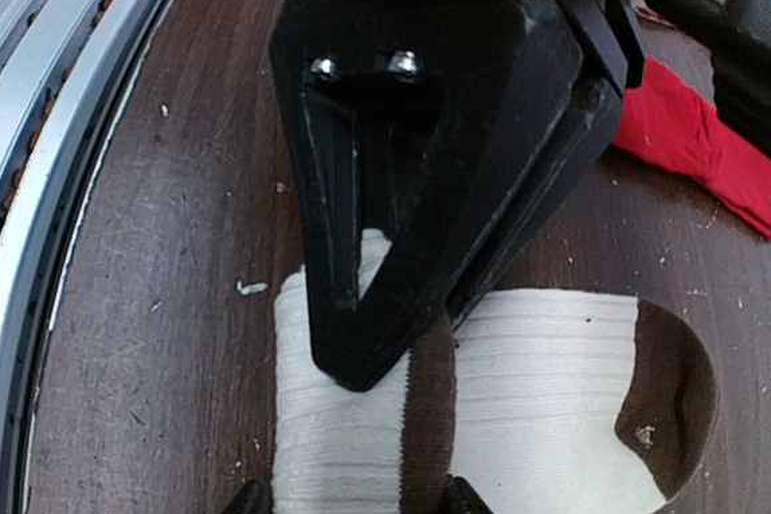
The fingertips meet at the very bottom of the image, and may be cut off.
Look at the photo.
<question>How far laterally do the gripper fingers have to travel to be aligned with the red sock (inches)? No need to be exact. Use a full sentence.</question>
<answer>The side offset from the fingertips to the red sock works out to 6 inches right.</answer>
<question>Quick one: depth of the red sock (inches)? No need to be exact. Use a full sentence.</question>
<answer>The distance between the lens and the red sock is 7 inches.</answer>
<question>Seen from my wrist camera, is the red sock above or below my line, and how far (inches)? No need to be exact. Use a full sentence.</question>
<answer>In the eye-in-hand camera, the up/down gap between the gripper's aim and the red sock is 3 inches up.</answer>
